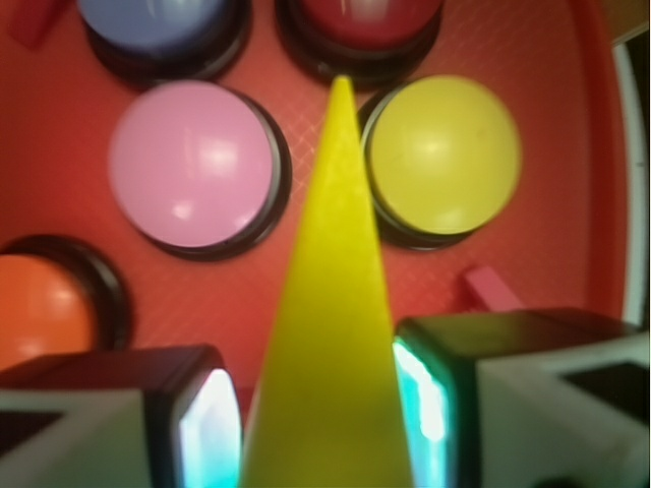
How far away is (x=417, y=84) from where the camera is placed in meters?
0.14

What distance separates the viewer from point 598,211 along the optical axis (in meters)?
0.18

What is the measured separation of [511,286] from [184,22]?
0.21m

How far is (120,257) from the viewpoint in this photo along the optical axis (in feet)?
0.56

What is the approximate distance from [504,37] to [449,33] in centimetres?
3.4

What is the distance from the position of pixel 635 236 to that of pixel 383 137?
0.19 m

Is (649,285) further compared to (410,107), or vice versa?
(649,285)

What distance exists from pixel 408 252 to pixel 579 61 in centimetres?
15.8

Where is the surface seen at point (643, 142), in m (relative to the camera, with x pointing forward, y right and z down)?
(0.196, 0.222, -0.071)

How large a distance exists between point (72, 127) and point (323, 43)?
13.4cm

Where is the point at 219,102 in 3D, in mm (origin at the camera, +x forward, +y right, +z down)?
(140, -38, -62)

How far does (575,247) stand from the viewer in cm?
18.6

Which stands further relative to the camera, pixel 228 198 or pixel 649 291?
pixel 649 291

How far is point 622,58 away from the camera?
0.19m

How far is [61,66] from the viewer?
0.535 ft

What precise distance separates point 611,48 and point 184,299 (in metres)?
0.28

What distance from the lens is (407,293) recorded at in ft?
0.59

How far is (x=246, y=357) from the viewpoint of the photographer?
17.6 cm

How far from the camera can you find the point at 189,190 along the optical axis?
0.14m

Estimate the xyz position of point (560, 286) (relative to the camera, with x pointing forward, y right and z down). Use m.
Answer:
(0.186, 0.146, 0.022)
